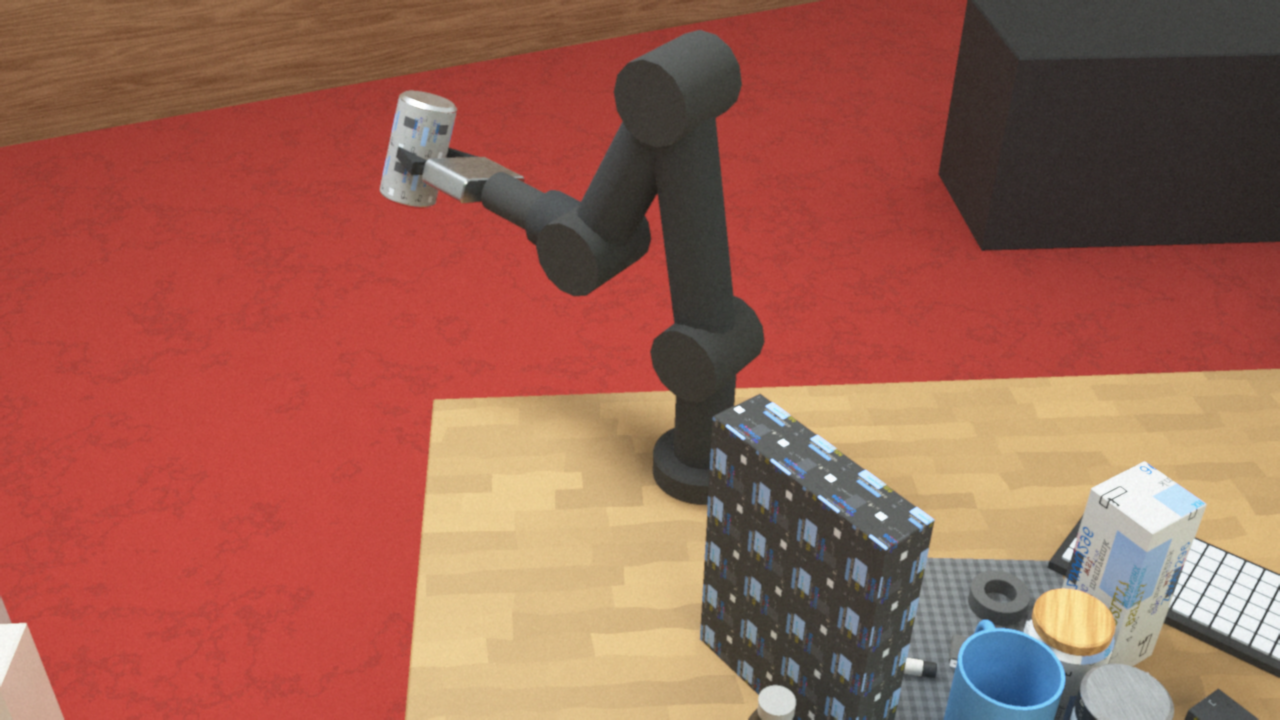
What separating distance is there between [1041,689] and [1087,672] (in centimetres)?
6.4

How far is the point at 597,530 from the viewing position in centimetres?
135.9

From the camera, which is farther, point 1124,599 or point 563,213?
point 563,213

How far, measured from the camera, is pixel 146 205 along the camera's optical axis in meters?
3.22

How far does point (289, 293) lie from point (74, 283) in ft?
1.64

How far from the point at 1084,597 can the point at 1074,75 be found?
6.461 ft

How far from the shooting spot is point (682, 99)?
3.729 feet

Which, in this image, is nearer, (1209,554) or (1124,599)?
(1124,599)

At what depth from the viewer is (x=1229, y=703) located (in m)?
1.14

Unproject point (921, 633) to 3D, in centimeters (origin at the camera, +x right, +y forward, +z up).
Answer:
(27.5, 124.7, -26.7)

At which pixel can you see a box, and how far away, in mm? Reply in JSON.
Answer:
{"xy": [1134, 554], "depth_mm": 1108}

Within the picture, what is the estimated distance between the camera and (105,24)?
3.43 m

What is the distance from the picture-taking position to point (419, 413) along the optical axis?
2553mm

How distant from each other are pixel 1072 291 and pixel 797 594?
210.5 cm

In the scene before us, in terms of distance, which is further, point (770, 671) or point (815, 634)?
point (770, 671)

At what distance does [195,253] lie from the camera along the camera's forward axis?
3.04 metres

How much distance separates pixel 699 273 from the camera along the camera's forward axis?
125.3cm

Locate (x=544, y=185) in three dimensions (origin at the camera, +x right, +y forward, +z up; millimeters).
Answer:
(-250, 3335, 456)
